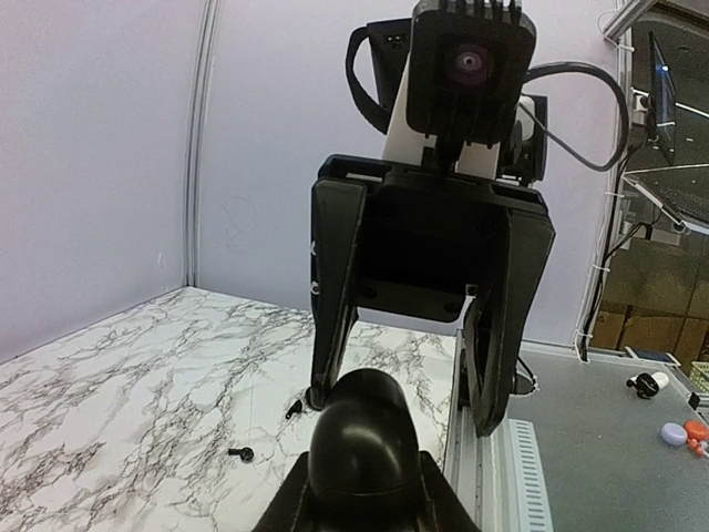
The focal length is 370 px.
Prompt: Find the depth of the spot at pixel (619,239). Answer in meters. Reply in plain English.
Response: Around 0.662 m.

Prompt: What's the depth to the spot at pixel (99,202) in meters? Reply in plain English.
Response: Maybe 0.645 m.

Prompt: Please tell me the depth of the spot at pixel (643,116) as seen from the camera. Answer in meters. Reply in plain English.
Response: Somewhere near 0.587 m.

Prompt: The spot at pixel (481,37) — depth in meters? Reply in plain English.
Response: Somewhere near 0.088 m.

Prompt: Tell me if the spot at pixel (91,406) is nearer to the camera than 0.2 m. Answer yes or no.
Response: no

Prompt: How much further from the camera does the spot at pixel (578,75) appear to be than the spot at pixel (189,508) in meters? Reply in plain English.
Response: Around 0.337 m deeper.

Prompt: Based on this photo, what's the distance between the spot at pixel (99,202) and the spot at pixel (619,239) in meters? Reply in plain English.
Response: ~1.103 m

Prompt: I'd like to know the distance between the spot at pixel (481,37) and the spot at pixel (91,406). Answer in meters. Reply in plain English.
Response: It comes to 0.573 m.

